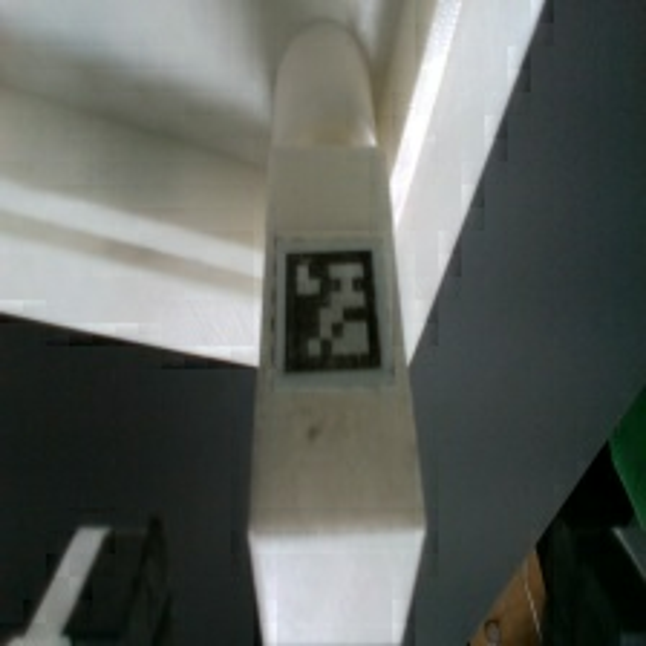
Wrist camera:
<question>Find a leg and give the pixel.</question>
<answer>(338, 321)</answer>
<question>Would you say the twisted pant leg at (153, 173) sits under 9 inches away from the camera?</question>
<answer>There isn't a twisted pant leg in this view.</answer>
<question>How far back is the surface at (586, 434) relative to the surface at (56, 186), as seen by the camera? Answer in a sentence.</question>
<answer>How much farther the surface at (586, 434) is than the surface at (56, 186) from the camera: 4.7 inches.</answer>
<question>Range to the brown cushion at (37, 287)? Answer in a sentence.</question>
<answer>The camera can't see the brown cushion from here.</answer>
<question>From the camera, how far is the surface at (609, 151)? Answer in a sentence.</question>
<answer>The photo places the surface at (609, 151) at a depth of 6.9 inches.</answer>
